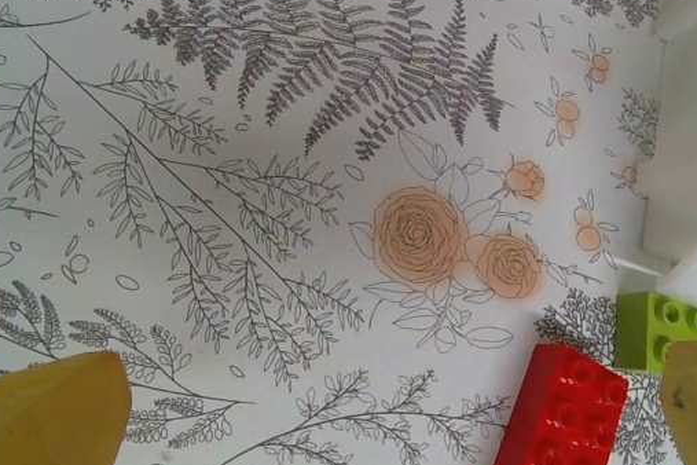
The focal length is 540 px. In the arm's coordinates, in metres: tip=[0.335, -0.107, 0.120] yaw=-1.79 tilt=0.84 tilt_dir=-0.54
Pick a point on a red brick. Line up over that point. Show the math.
Red brick: pixel (556, 425)
Going straight down, the gripper lands at: (295, 369)
Offset right in the image ≈ 0.089 m
Offset up in the image ≈ -0.020 m
Image right, in the arm's axes = (cos(yaw), sin(yaw)) = (cos(-1.79), sin(-1.79)) = (-0.217, -0.976)
Image up, in the arm's axes = (-sin(yaw), cos(yaw)) = (0.976, -0.217)
Move = offset right × image right + offset up × image up = 0.089 × (-0.217, -0.976) + (-0.020) × (0.976, -0.217) = (-0.039, -0.083) m
Goal = tip + move = (0.335, -0.107) + (-0.039, -0.083) = (0.296, -0.190) m
Distance to move = √((-0.039)² + (-0.083)²) = 0.092 m
Already lined up (within 0.02 m)? 0.092 ≥ 0.02, so no
